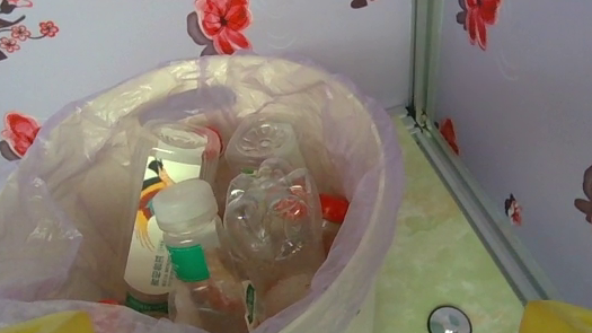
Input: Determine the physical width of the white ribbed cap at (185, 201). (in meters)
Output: 0.038 m
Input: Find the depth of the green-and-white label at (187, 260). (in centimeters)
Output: 28.7 cm
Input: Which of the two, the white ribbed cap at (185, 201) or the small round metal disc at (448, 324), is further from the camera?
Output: The small round metal disc
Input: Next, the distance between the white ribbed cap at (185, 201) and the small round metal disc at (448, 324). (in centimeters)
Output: 34.1 cm
